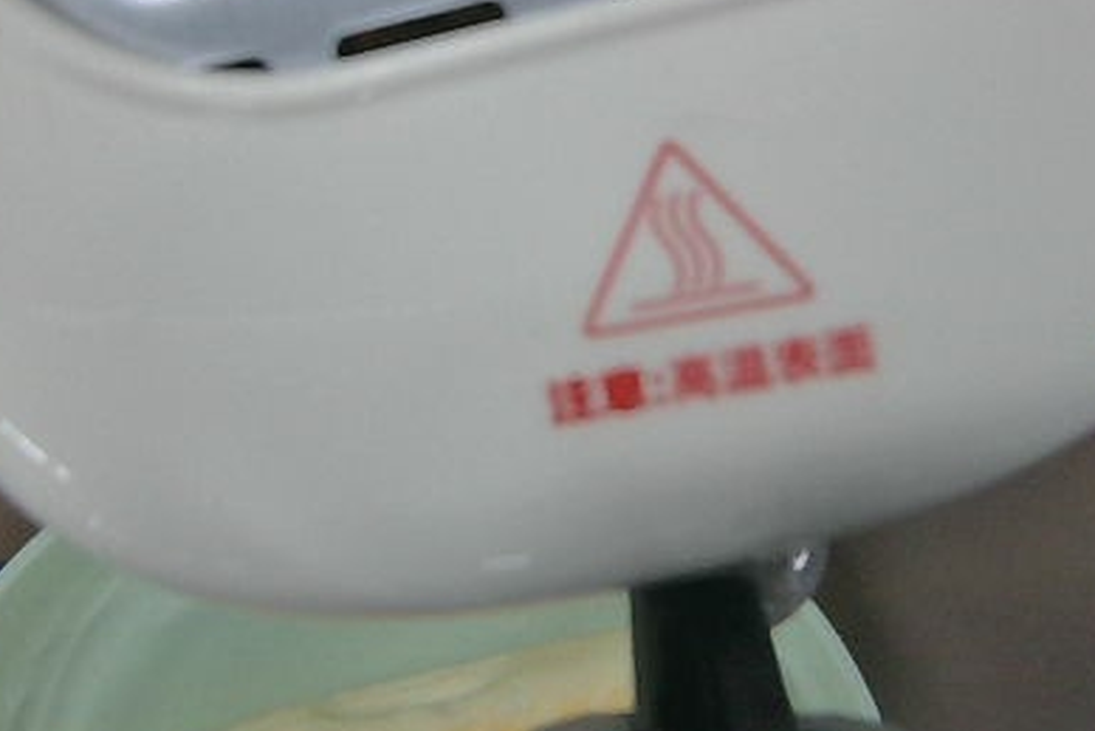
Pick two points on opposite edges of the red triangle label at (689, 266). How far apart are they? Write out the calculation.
Actual size ≈ 1.3 cm
Edge pixels: (619, 334), (746, 213)
Apparent size = √((746 - 619)² + (334 - 213)²) = 175 px
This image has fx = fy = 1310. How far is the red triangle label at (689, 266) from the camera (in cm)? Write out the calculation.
Depth = focal length · actual size / apparent size = 1310 · 1.3 / 175 = 9.7 cm
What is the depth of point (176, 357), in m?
0.102
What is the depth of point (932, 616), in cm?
27.3
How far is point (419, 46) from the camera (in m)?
0.099
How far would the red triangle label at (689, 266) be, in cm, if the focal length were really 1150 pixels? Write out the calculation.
Depth = focal length · actual size / apparent size = 1150 · 1.3 / 175 = 8.5 cm
